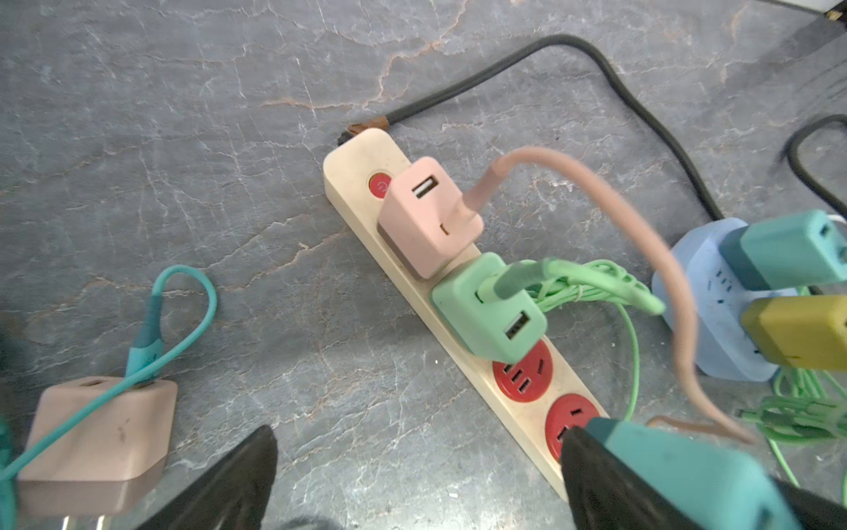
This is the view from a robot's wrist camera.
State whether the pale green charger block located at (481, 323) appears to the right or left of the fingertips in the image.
Right.
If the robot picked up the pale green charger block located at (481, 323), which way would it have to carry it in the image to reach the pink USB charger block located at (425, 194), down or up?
Up.
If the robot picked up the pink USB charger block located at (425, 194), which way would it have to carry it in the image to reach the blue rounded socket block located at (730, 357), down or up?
Down.
